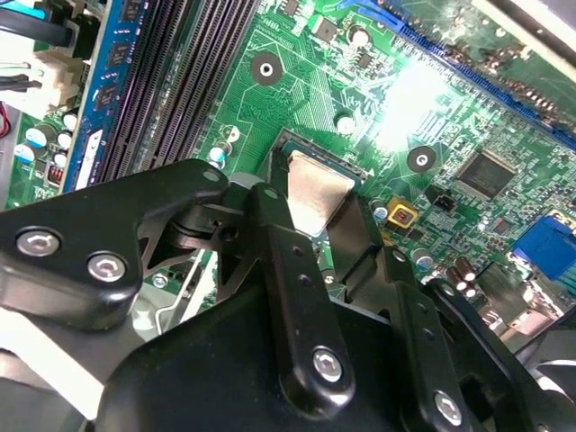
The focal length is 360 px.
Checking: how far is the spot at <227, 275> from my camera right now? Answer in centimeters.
Depth: 11.0 cm.
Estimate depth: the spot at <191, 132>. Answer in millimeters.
Around 149 mm.
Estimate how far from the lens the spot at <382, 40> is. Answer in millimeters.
Approximately 133 mm.
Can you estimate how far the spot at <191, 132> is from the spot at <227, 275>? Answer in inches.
Estimated: 2.7 in.
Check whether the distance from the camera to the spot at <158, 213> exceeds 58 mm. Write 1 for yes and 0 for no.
1
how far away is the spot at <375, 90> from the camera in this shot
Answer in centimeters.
Its depth is about 14.2 cm.
